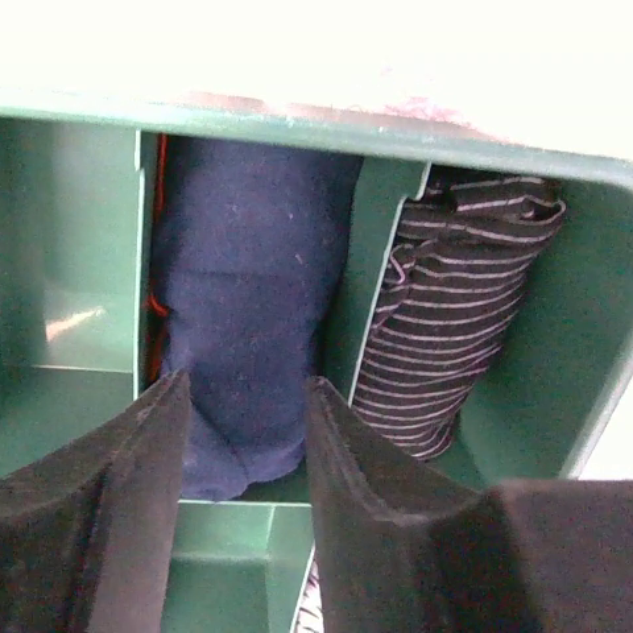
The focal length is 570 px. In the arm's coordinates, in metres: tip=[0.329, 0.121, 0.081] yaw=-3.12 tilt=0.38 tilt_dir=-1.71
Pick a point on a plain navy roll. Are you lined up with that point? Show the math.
Plain navy roll: at (249, 247)
Spot straight below the gripper: (243, 359)
Gap right in the image ≈ 0.003 m
Gap up in the image ≈ 0.032 m
Image right, in the arm's axes = (cos(yaw), sin(yaw)) = (cos(-3.12), sin(-3.12)) = (-1.000, -0.022)
Image up, in the arm's axes = (-sin(yaw), cos(yaw)) = (0.022, -1.000)
Move = gap right × image right + gap up × image up = 0.003 × (-1.000, -0.022) + 0.032 × (0.022, -1.000) = (-0.002, -0.032) m
Target = tip + move = (0.329, 0.121) + (-0.002, -0.032) = (0.327, 0.089) m
Length of the move = √((-0.002)² + (-0.032)²) = 0.032 m
Lined up (within 0.02 m)? 0.032 ≥ 0.02, so no
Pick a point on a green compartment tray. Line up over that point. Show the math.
Green compartment tray: at (9, 170)
Spot straight below the gripper: (243, 359)
Gap right in the image ≈ -0.074 m
Gap up in the image ≈ 0.040 m
Image right, in the arm's axes = (cos(yaw), sin(yaw)) = (cos(-3.12), sin(-3.12)) = (-1.000, -0.022)
Image up, in the arm's axes = (-sin(yaw), cos(yaw)) = (0.022, -1.000)
Move = gap right × image right + gap up × image up = -0.074 × (-1.000, -0.022) + 0.040 × (0.022, -1.000) = (0.075, -0.038) m
Target = tip + move = (0.329, 0.121) + (0.075, -0.038) = (0.404, 0.083) m
Length of the move = √(0.075² + (-0.038)²) = 0.084 m
Lined up already (within 0.02 m)? 0.084 ≥ 0.02, so no
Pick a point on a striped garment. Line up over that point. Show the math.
Striped garment: at (475, 231)
Spot straight below the gripper: (243, 359)
Gap right in the image ≈ 0.060 m
Gap up in the image ≈ 0.037 m
Image right, in the arm's axes = (cos(yaw), sin(yaw)) = (cos(-3.12), sin(-3.12)) = (-1.000, -0.022)
Image up, in the arm's axes = (-sin(yaw), cos(yaw)) = (0.022, -1.000)
Move = gap right × image right + gap up × image up = 0.060 × (-1.000, -0.022) + 0.037 × (0.022, -1.000) = (-0.059, -0.038) m
Target = tip + move = (0.329, 0.121) + (-0.059, -0.038) = (0.270, 0.083) m
Length of the move = √((-0.059)² + (-0.038)²) = 0.070 m
Lined up already (within 0.02 m)? 0.070 ≥ 0.02, so no
